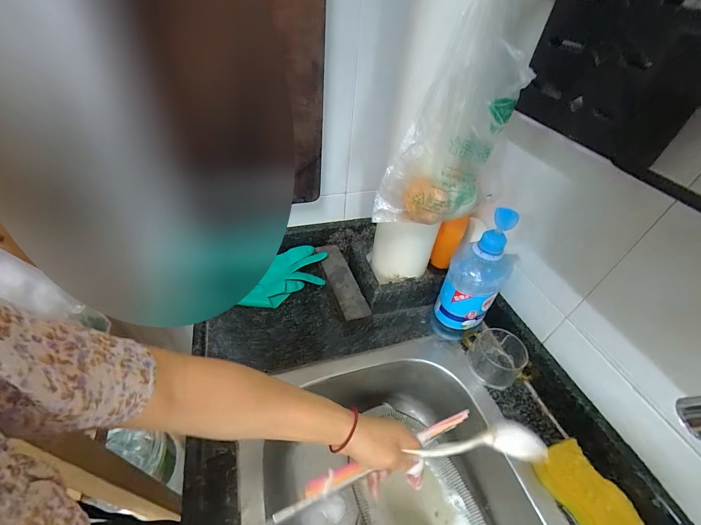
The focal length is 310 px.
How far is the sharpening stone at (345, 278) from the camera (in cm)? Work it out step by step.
Edges: (323, 245), (359, 318)
Real span ≈ 16.6 cm
Span in the image = √((359 - 323)² + (318 - 245)²) = 81 px
Distance = focal length · real span / span in the image = 310 · 16.6 / 81 = 63.5 cm
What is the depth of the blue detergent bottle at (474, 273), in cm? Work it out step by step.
Edges: (515, 210), (439, 335)
Real span ≈ 24.1 cm
Span in the image = √((515 - 439)² + (335 - 210)²) = 146 px
Distance = focal length · real span / span in the image = 310 · 24.1 / 146 = 51.2 cm
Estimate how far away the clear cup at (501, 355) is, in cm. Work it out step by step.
Edges: (475, 335), (519, 377)
Real span ≈ 10.2 cm
Span in the image = √((519 - 475)² + (377 - 335)²) = 61 px
Distance = focal length · real span / span in the image = 310 · 10.2 / 61 = 51.8 cm
